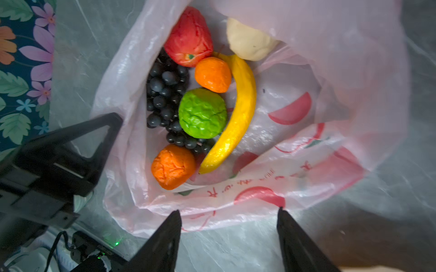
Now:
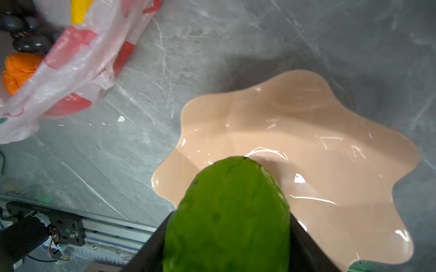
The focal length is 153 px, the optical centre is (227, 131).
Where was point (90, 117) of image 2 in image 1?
hidden
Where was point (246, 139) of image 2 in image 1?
out of view
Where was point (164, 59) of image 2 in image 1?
hidden
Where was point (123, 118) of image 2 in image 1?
hidden
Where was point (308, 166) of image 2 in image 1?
out of view
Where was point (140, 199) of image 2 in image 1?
out of view
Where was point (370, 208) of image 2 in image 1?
out of view
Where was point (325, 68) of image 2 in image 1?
out of view
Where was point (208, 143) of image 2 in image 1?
out of view
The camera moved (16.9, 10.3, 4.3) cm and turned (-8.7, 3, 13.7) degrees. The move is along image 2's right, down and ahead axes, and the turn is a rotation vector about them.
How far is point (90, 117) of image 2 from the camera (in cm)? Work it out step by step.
In image 1: hidden, so can't triangulate
Estimated depth ≈ 24.9 cm
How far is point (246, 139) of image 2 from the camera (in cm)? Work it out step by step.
In image 1: out of view, so can't triangulate
Estimated depth ≈ 19.5 cm
